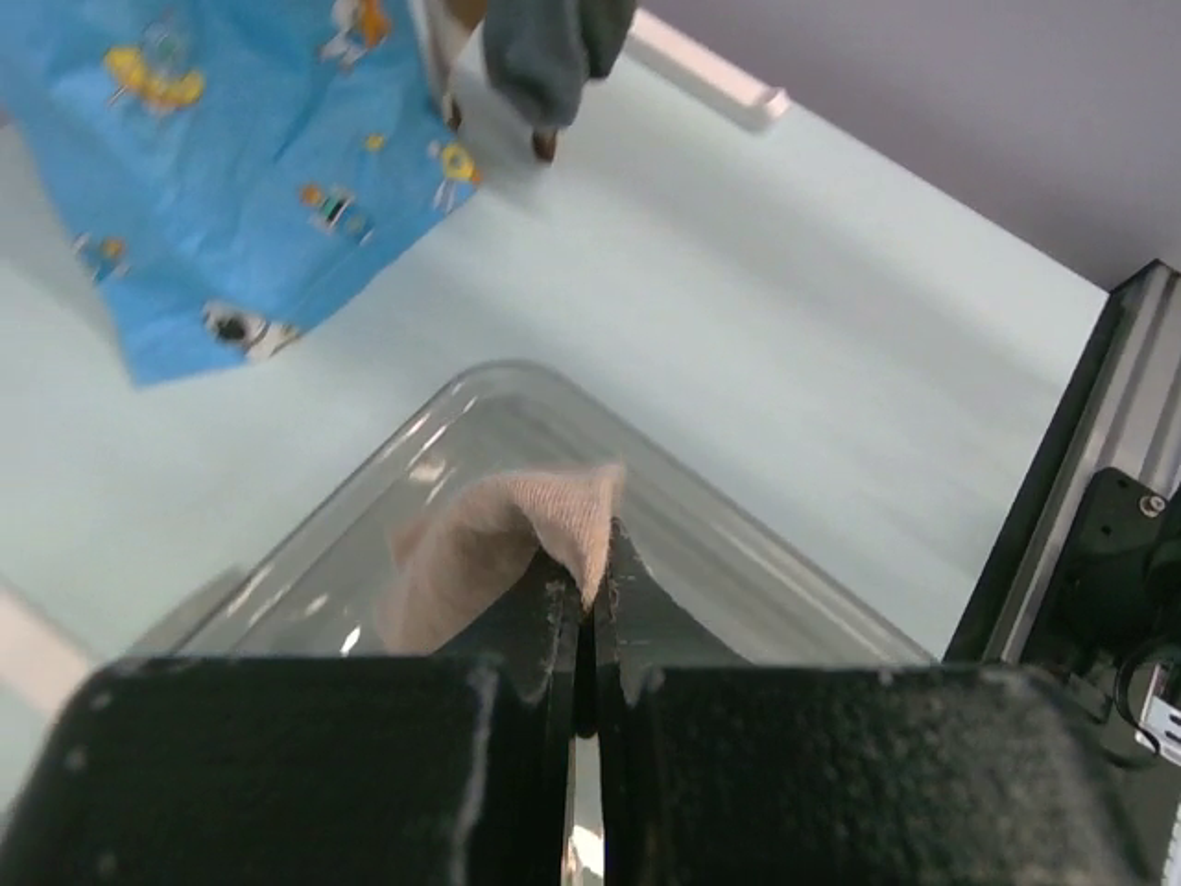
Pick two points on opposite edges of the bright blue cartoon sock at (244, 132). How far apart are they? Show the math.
Actual size ~ 22.4 cm
Endpoints: (55, 210), (422, 59)
Apparent size = sqrt((422 - 55)**2 + (210 - 59)**2) = 397 px
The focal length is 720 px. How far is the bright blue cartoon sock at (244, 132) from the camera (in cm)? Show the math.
Distance from the camera = focal length * actual size / apparent size = 720 * 22.4 / 397 = 40.6 cm
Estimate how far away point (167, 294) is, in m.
0.424
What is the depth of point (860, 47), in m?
0.588
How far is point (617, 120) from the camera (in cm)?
56.9
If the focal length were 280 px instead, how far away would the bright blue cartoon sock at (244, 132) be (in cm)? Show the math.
Distance from the camera = focal length * actual size / apparent size = 280 * 22.4 / 397 = 15.8 cm
